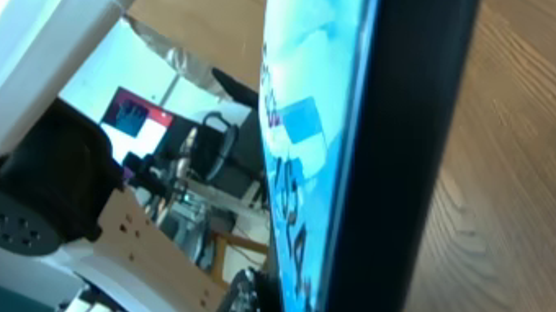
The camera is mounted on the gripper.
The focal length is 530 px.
Looking through the camera, the surface at (249, 183) is about 3.6 m away.
From the lens, the surface at (41, 296) is about 4.1 m away.
The surface at (41, 296) and the surface at (147, 131) are 2.1 m apart.
